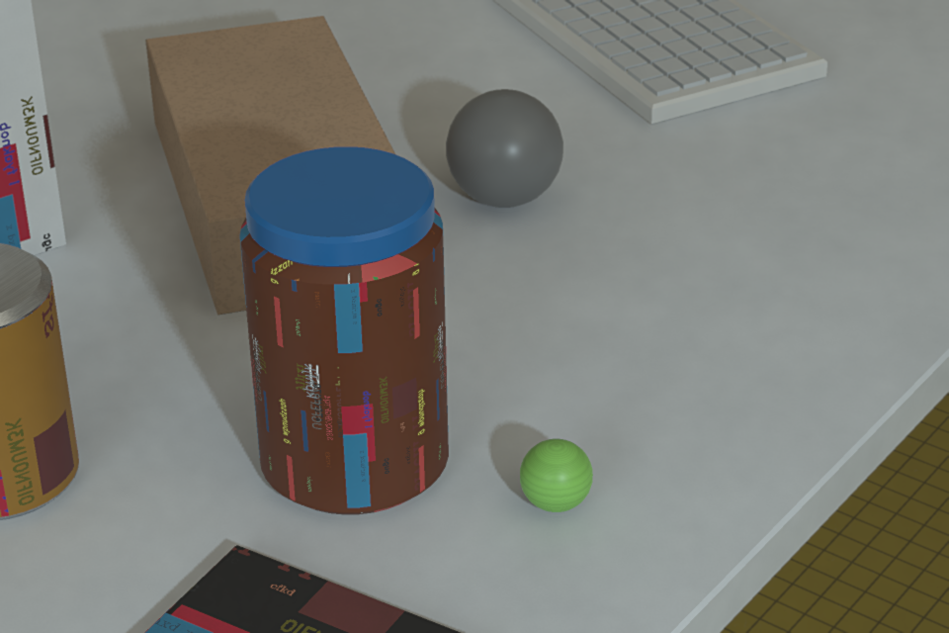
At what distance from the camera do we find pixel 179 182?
1.17 metres

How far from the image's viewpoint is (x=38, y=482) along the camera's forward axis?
0.94 m

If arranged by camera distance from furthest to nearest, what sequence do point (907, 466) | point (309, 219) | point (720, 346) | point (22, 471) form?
point (907, 466) > point (720, 346) > point (22, 471) > point (309, 219)

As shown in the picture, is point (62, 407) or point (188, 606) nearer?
point (188, 606)

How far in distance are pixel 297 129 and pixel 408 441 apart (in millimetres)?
271

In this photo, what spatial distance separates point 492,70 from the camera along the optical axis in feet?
4.32

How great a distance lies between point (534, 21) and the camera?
1.35 m

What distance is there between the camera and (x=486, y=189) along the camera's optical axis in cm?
114.0

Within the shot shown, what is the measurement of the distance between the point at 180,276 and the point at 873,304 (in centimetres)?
37.3

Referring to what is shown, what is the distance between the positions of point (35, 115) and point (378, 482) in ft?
1.02

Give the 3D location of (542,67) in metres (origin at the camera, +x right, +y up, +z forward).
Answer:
(0.044, 0.160, 1.318)

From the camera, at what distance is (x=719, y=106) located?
4.166 feet

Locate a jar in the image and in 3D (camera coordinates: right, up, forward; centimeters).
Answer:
(346, 328), at (-5.5, -0.5, 87.8)

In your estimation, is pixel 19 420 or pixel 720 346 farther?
pixel 720 346

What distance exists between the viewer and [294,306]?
0.88 metres

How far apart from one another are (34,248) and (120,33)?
0.924 feet

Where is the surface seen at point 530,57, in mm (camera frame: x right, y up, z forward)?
(36, 168, 1330)

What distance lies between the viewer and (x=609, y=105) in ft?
4.18
